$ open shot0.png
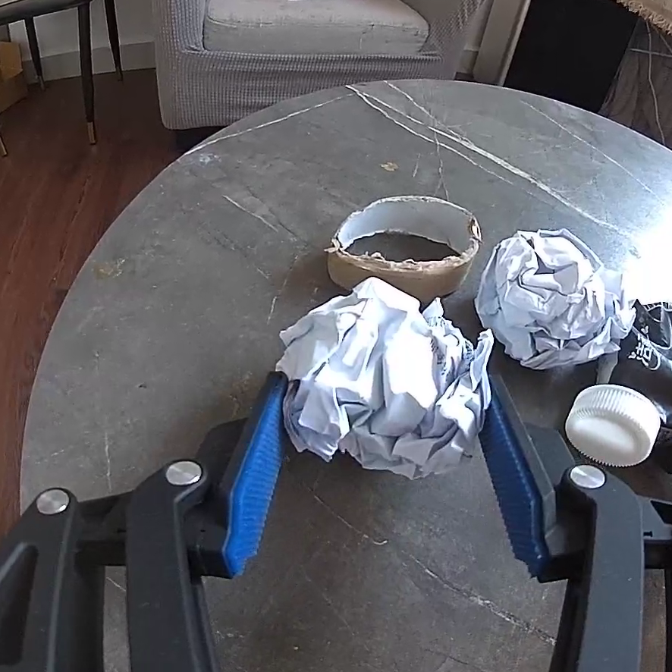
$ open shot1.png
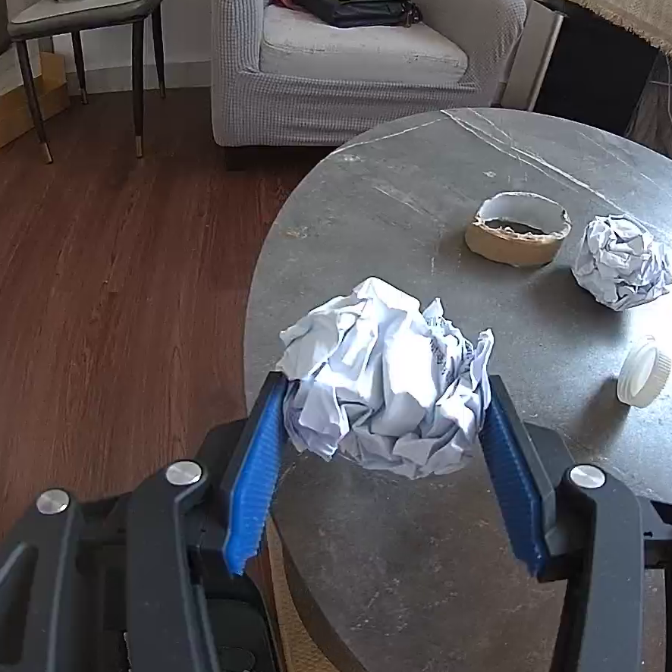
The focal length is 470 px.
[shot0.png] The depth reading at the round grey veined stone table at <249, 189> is 200 mm.
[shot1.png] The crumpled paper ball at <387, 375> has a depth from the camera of 107 mm.
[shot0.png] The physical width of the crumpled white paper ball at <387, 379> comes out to 53 mm.
